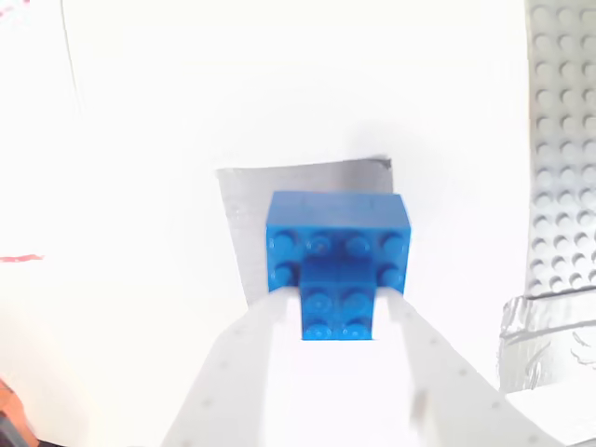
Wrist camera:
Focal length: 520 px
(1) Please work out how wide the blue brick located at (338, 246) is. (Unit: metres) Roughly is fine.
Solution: 0.03
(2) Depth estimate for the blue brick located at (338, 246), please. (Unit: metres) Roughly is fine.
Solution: 0.12
